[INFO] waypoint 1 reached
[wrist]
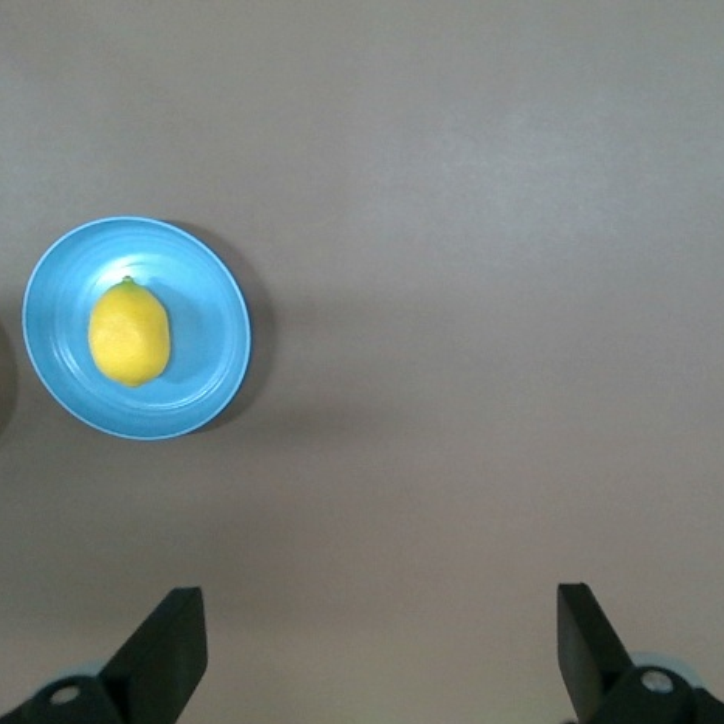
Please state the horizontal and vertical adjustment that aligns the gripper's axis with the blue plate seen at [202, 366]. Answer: Left: 186mm and up: 22mm.
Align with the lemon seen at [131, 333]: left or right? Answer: Left.
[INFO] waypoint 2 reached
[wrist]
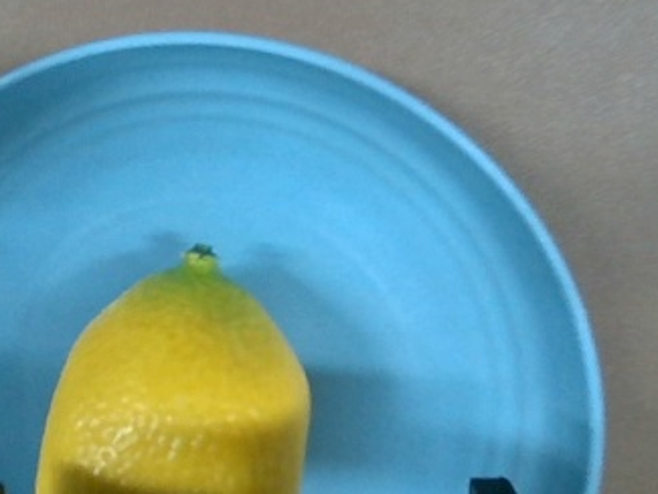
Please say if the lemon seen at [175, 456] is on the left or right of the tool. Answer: Left.
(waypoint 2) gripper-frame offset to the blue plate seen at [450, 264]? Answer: Right: 50mm, up: 41mm and forward: 36mm.
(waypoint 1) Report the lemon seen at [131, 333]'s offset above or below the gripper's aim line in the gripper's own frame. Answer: Up: 55mm.
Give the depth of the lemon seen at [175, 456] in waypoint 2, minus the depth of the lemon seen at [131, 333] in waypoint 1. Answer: -334mm.
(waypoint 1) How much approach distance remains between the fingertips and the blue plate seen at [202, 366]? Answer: Approximately 389mm.
